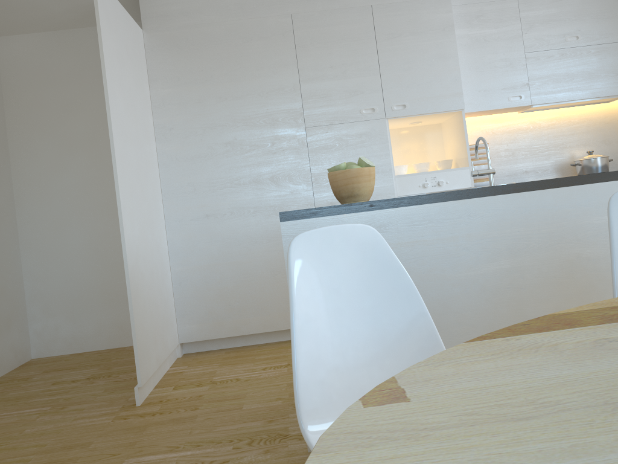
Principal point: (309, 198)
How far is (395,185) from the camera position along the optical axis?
397 centimetres

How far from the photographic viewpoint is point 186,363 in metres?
3.68

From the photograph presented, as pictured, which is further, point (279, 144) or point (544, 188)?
point (279, 144)

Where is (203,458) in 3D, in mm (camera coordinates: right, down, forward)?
(-425, 1051, 2156)

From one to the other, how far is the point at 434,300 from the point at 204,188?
223cm

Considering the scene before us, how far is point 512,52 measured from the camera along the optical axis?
4.21 metres

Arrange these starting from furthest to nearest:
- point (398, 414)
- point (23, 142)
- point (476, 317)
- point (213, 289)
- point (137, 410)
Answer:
point (23, 142) → point (213, 289) → point (137, 410) → point (476, 317) → point (398, 414)

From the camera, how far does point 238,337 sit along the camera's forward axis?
3.97 m

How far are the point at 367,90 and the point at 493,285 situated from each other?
2.17 meters

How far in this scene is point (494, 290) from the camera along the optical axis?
84.2 inches

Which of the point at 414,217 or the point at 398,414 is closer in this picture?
the point at 398,414

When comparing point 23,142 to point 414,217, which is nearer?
point 414,217

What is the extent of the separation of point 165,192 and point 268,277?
0.97 m

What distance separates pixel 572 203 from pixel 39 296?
4093mm

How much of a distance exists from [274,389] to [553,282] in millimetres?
1557

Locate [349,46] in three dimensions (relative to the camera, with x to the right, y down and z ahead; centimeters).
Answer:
(30, -112, 397)

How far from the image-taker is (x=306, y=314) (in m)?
1.14

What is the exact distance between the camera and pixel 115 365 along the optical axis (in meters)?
3.87

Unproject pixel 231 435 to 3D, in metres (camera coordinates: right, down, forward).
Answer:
(-0.34, 1.05, 2.35)

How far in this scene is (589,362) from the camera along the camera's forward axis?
0.63 m

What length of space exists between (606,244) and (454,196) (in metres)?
0.65

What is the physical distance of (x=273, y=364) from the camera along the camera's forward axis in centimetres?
339

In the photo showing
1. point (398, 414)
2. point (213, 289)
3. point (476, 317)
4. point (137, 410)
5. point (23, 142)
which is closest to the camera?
point (398, 414)
